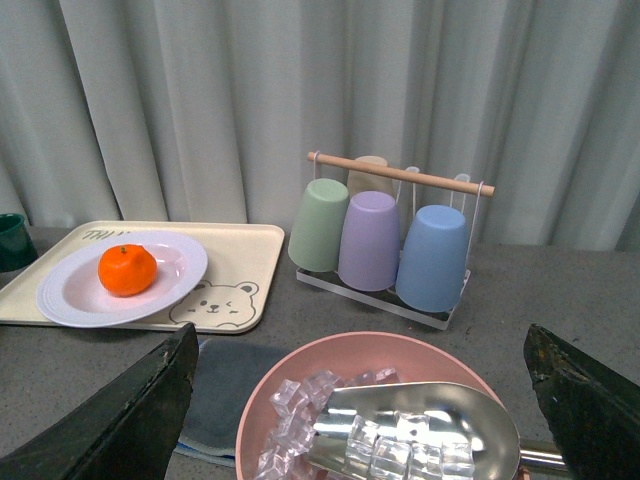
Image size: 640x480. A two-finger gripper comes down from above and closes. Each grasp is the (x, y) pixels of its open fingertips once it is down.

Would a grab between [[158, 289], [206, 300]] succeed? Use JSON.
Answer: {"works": true}

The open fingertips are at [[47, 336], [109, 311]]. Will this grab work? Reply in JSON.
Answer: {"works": false, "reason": "off_balance"}

